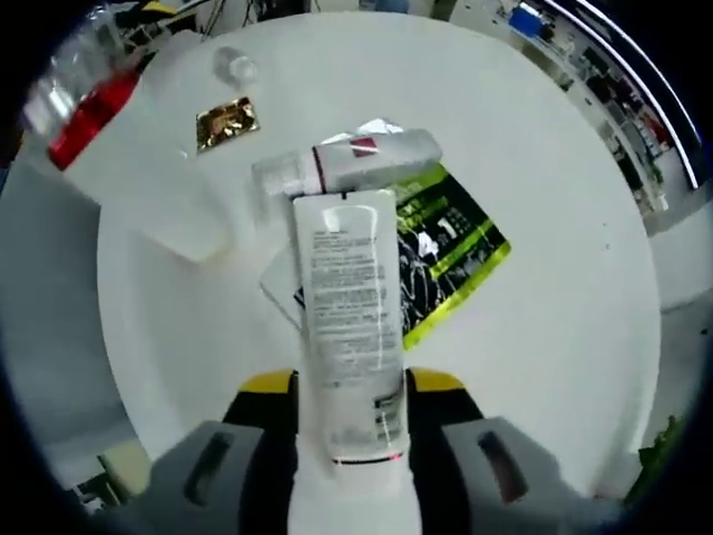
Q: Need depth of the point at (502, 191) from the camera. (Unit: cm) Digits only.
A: 17.5
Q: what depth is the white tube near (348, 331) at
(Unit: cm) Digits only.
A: 10.6
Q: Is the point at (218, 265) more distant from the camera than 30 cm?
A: No.
